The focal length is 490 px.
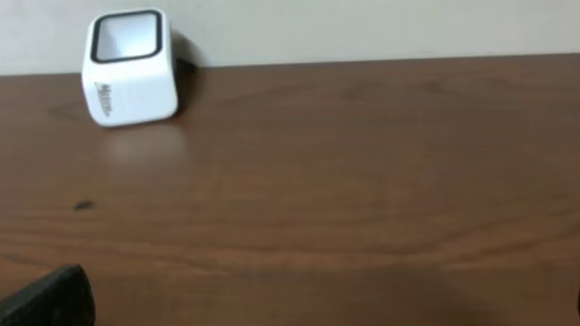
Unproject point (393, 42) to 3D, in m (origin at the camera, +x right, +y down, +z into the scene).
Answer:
(0.126, -0.145, 0.569)

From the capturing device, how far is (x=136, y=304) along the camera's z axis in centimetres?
31.6

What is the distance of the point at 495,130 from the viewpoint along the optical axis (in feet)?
1.416

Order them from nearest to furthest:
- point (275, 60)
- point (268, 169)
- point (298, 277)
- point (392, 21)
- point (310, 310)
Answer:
1. point (310, 310)
2. point (298, 277)
3. point (268, 169)
4. point (392, 21)
5. point (275, 60)

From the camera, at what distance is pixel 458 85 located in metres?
0.511

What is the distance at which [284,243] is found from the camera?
345 mm

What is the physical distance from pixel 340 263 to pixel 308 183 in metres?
0.092

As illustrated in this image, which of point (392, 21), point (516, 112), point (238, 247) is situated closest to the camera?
point (238, 247)

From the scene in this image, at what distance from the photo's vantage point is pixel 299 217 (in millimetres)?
365

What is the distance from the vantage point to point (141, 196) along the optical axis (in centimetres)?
40.7

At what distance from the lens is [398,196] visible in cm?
37.1

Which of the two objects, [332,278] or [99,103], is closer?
[332,278]

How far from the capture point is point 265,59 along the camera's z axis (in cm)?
60.2

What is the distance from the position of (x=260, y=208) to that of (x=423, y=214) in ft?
0.402

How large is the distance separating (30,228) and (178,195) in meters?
0.112

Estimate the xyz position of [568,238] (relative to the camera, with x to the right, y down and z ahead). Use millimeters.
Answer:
(188, 51, 316)

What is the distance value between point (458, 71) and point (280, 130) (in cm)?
22.8

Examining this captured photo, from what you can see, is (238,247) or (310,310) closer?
(310,310)

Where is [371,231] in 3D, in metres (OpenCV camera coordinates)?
(0.058, 0.048, 0.344)

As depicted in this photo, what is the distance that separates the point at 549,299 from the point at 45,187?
39.6 centimetres

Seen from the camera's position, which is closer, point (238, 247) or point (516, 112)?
point (238, 247)

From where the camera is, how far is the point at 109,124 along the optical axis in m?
0.506

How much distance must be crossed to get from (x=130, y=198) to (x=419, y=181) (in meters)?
0.233
